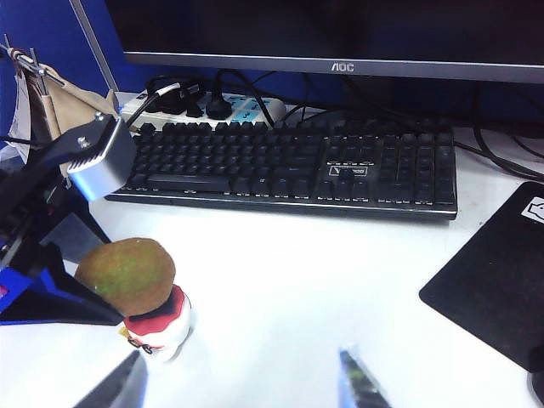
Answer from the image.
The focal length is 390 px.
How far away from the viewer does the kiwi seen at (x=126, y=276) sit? 0.272 meters
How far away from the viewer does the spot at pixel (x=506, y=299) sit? 0.332 meters
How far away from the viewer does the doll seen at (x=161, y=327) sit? 0.310 meters
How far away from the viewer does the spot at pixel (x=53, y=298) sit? 0.242 meters
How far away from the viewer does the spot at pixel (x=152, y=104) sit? 0.612 meters
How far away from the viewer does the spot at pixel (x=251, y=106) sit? 0.597 meters
